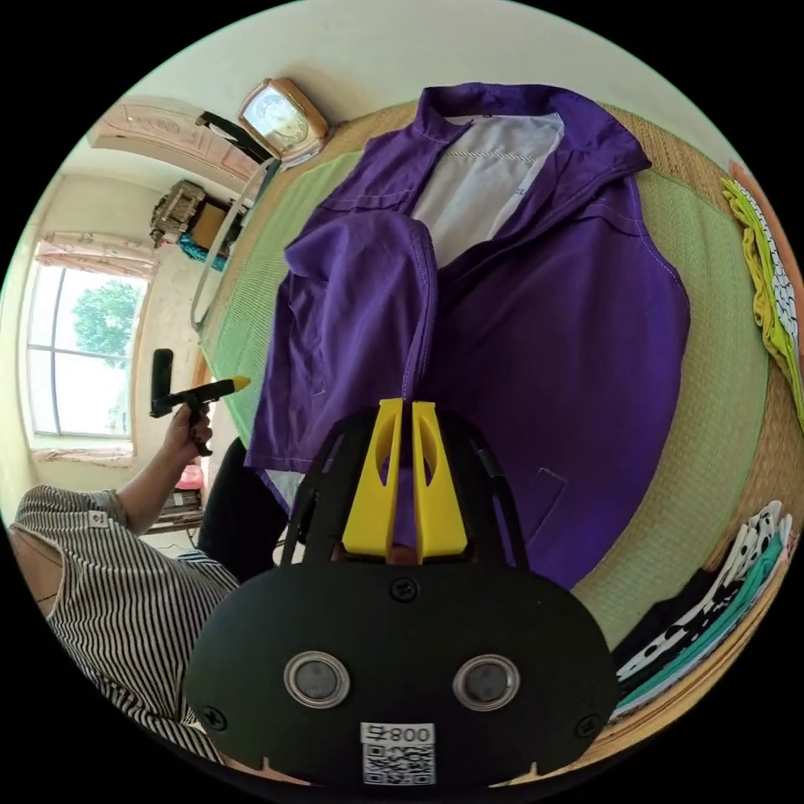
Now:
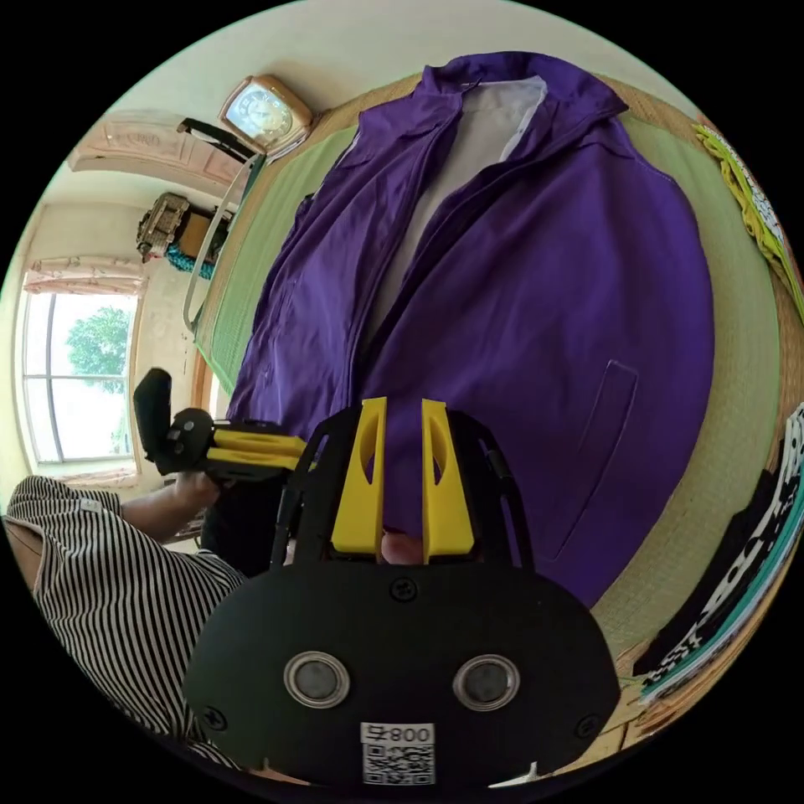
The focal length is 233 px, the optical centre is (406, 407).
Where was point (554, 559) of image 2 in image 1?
hidden
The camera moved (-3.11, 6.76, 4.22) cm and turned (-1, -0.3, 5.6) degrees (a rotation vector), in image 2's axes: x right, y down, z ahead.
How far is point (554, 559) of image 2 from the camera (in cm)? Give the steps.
In image 1: hidden, so can't triangulate
Depth ~ 15.2 cm
